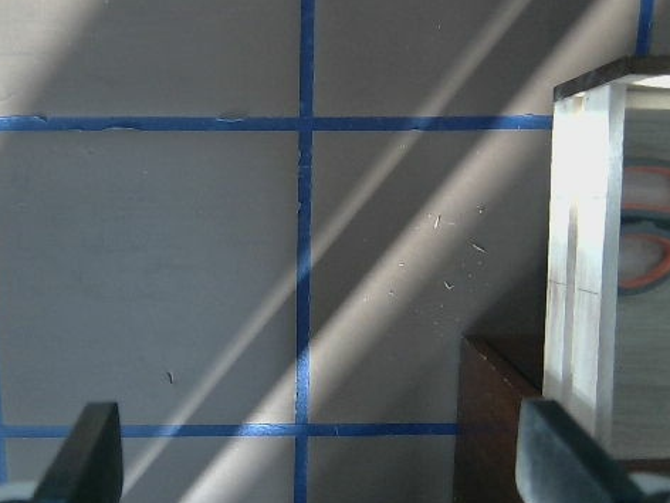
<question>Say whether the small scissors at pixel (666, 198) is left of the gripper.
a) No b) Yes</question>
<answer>a) No</answer>
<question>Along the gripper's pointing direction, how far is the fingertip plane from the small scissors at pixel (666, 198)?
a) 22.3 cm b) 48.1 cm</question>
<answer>a) 22.3 cm</answer>
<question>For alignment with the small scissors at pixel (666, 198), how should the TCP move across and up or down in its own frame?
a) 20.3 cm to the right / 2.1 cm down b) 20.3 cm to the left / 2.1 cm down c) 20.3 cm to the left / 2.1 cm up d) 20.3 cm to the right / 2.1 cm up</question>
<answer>d) 20.3 cm to the right / 2.1 cm up</answer>
